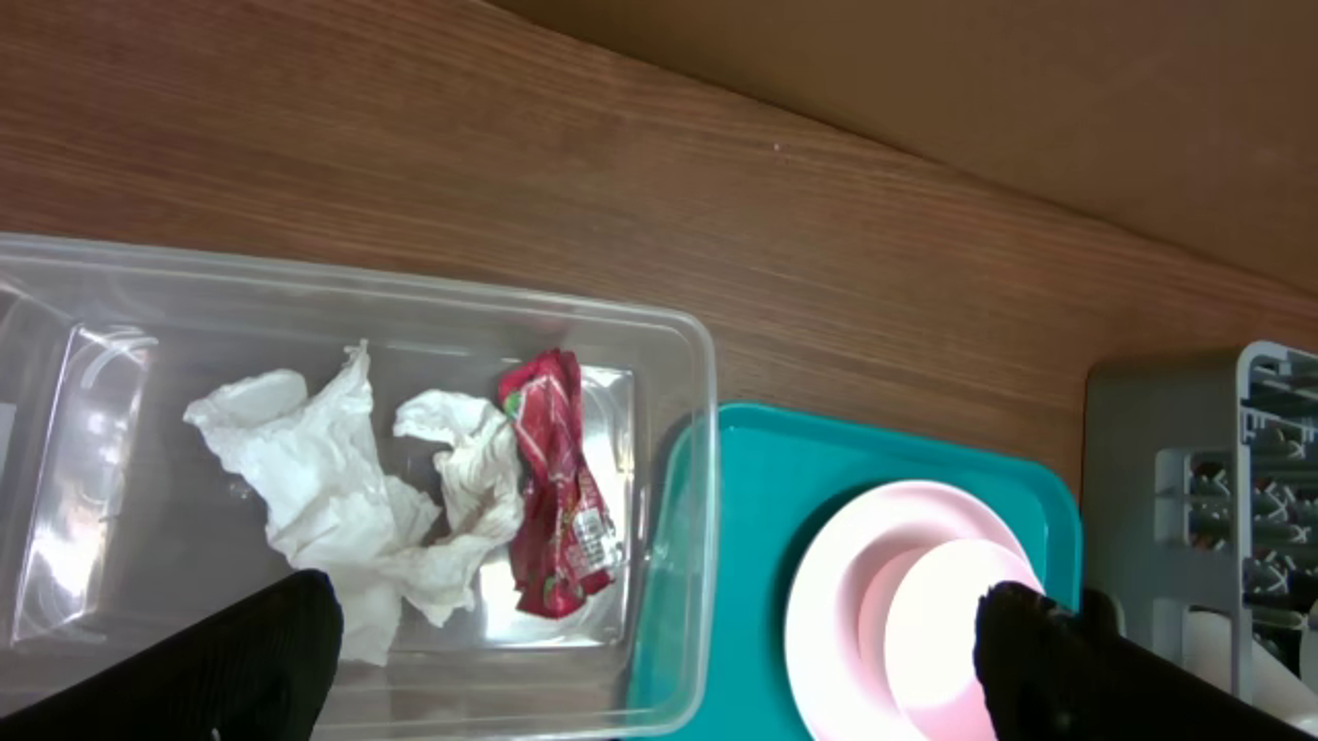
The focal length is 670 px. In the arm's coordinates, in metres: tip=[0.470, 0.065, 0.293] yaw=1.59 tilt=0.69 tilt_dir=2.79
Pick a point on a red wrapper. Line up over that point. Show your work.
Red wrapper: pixel (565, 544)
Going straight down, the gripper lands at: (516, 523)
Gap right in the image ≈ 0.026 m
Gap up in the image ≈ -0.010 m
Image right, in the arm's axes = (cos(yaw), sin(yaw)) = (cos(1.59), sin(1.59)) = (-0.019, 1.000)
Image up, in the arm's axes = (-sin(yaw), cos(yaw)) = (-1.000, -0.019)
Move = gap right × image right + gap up × image up = 0.026 × (-0.019, 1.000) + (-0.010) × (-1.000, -0.019) = (0.010, 0.026) m
Goal = tip + move = (0.470, 0.065) + (0.010, 0.026) = (0.480, 0.091) m
Length of the move = √(0.010² + 0.026²) = 0.028 m
Lined up before the move (within 0.02 m)? 0.028 ≥ 0.02, so no
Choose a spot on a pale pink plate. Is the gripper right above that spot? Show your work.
Pale pink plate: pixel (909, 515)
Going straight down, the gripper lands at: (516, 523)
Gap right in the image ≈ 0.249 m
Gap up in the image ≈ 0.003 m
Image right, in the arm's axes = (cos(yaw), sin(yaw)) = (cos(1.59), sin(1.59)) = (-0.019, 1.000)
Image up, in the arm's axes = (-sin(yaw), cos(yaw)) = (-1.000, -0.019)
Move = gap right × image right + gap up × image up = 0.249 × (-0.019, 1.000) + 0.003 × (-1.000, -0.019) = (-0.008, 0.249) m
Goal = tip + move = (0.470, 0.065) + (-0.008, 0.249) = (0.462, 0.314) m
Length of the move = √((-0.008)² + 0.249²) = 0.249 m
Lined up (within 0.02 m)? 0.249 ≥ 0.02, so no
